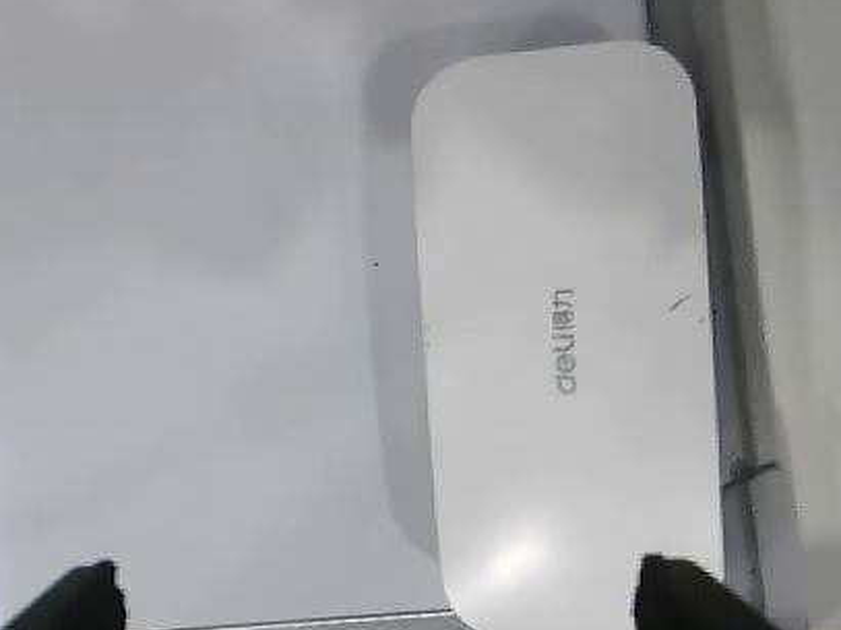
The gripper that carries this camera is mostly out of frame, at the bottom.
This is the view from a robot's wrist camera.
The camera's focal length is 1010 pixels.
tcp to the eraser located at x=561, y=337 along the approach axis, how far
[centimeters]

Roughly 11.5 centimetres

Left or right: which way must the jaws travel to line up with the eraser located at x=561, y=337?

Right

